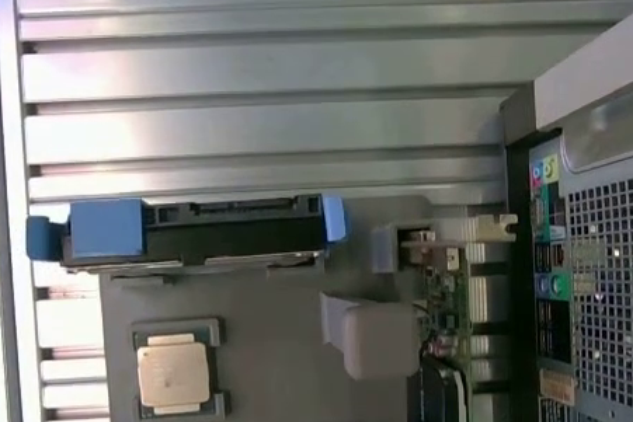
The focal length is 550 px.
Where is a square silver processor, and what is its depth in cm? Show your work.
Position in the image: (174, 376)
Edge pixels: (171, 336), (176, 413)
Span in pixels = sqrt((176 - 171)**2 + (413 - 336)**2) = 77 px
Real span ~ 4.8 cm
Distance = focal length * real span / span in pixels = 550 * 4.8 / 77 = 34.3 cm
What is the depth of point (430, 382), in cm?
30.2
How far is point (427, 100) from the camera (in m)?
0.364
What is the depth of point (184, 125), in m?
0.360
